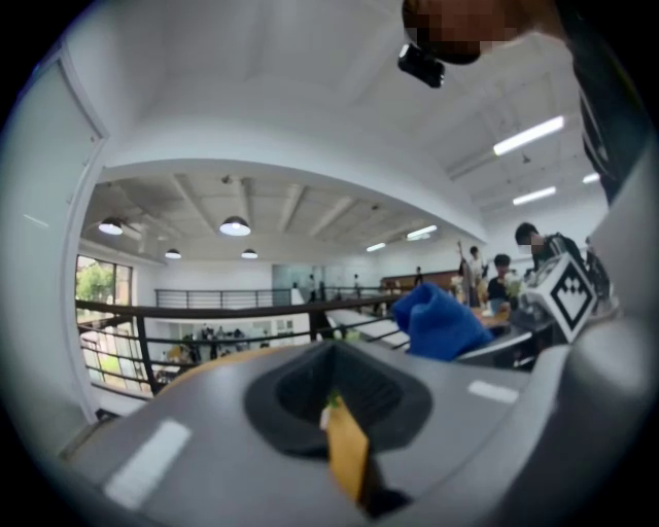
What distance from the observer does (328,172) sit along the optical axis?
4.527ft

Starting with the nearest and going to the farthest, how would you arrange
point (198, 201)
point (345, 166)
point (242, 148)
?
point (242, 148) < point (345, 166) < point (198, 201)

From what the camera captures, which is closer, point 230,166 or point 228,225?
point 230,166

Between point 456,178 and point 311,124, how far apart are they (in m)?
3.437

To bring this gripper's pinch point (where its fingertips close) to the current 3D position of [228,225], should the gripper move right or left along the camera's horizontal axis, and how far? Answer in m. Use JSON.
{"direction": "left", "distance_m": 1.750}

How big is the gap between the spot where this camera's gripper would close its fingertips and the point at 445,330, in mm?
107

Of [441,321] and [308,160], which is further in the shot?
[308,160]

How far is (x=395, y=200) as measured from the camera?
70.47 inches

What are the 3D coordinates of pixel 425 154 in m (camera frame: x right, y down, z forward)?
(1.936, -2.255, 2.497)

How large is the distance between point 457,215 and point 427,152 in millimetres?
1476

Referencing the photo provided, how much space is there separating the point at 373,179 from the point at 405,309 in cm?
183.1

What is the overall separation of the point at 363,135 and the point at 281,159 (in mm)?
1357

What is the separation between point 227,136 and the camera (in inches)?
39.47

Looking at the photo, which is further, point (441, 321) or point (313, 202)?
point (313, 202)

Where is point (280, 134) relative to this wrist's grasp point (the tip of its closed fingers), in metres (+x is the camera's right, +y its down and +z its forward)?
(-0.511, -1.349, 1.121)

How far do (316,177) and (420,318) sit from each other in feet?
5.023

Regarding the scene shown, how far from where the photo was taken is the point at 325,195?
13.771ft

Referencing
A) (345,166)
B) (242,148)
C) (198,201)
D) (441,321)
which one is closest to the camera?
(441,321)

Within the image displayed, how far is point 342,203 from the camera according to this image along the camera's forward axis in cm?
456.2

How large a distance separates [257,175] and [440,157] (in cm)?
367.7

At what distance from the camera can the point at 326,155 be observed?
1412mm

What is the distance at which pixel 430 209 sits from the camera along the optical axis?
2.121 metres

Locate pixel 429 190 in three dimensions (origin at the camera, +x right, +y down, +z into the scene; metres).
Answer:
(1.680, -1.258, 2.239)

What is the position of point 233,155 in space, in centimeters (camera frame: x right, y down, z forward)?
(-81.7, -90.7, 100.8)

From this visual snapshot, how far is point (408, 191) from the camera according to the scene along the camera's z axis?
1913mm

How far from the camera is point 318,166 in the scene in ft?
4.398
